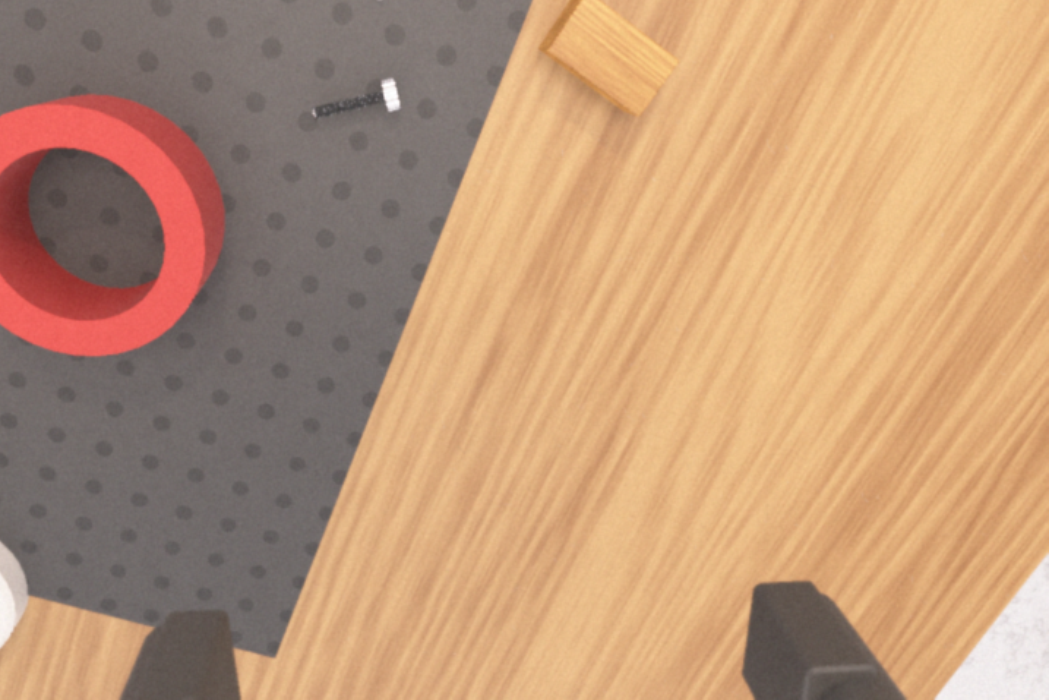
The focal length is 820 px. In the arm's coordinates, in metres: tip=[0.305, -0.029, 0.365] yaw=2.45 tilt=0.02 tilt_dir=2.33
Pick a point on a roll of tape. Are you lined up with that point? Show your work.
Roll of tape: pixel (16, 254)
Spot straight below the gripper: (421, 228)
Error right in the image ~ -0.185 m
Error up in the image ~ 0.003 m
Image right, in the arm's axes = (cos(yaw), sin(yaw)) = (cos(2.45), sin(2.45)) = (-0.770, 0.638)
Image up, in the arm's axes = (-sin(yaw), cos(yaw)) = (-0.638, -0.770)
Move = error right * image right + error up * image up = -0.185 * (-0.770, 0.638) + 0.003 * (-0.638, -0.770) = (0.141, -0.120) m
Goal = tip + move = (0.305, -0.029) + (0.141, -0.120) = (0.446, -0.149) m
Distance to move = sqrt(0.141**2 + (-0.120)**2) = 0.185 m
Lined up (within 0.02 m)? 0.185 >= 0.02, so no
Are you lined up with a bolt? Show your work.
Bolt: pixel (362, 101)
Spot straight below the gripper: (421, 228)
Error right in the image ~ -0.024 m
Error up in the image ~ 0.062 m
Image right, in the arm's axes = (cos(yaw), sin(yaw)) = (cos(2.45), sin(2.45)) = (-0.770, 0.638)
Image up, in the arm's axes = (-sin(yaw), cos(yaw)) = (-0.638, -0.770)
Move = error right * image right + error up * image up = -0.024 * (-0.770, 0.638) + 0.062 * (-0.638, -0.770) = (-0.021, -0.063) m
Goal = tip + move = (0.305, -0.029) + (-0.021, -0.063) = (0.284, -0.092) m
Distance to move = sqrt((-0.021)**2 + (-0.063)**2) = 0.066 m
Lined up (within 0.02 m)? 0.066 >= 0.02, so no
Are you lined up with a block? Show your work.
Block: pixel (609, 53)
Spot straight below the gripper: (421, 228)
Error right in the image ~ 0.085 m
Error up in the image ~ 0.079 m
Image right, in the arm's axes = (cos(yaw), sin(yaw)) = (cos(2.45), sin(2.45)) = (-0.770, 0.638)
Image up, in the arm's axes = (-sin(yaw), cos(yaw)) = (-0.638, -0.770)
Move = error right * image right + error up * image up = 0.085 * (-0.770, 0.638) + 0.079 * (-0.638, -0.770) = (-0.116, -0.007) m
Goal = tip + move = (0.305, -0.029) + (-0.116, -0.007) = (0.189, -0.036) m
Distance to move = sqrt((-0.116)**2 + (-0.007)**2) = 0.116 m
Lined up (within 0.02 m)? 0.116 >= 0.02, so no
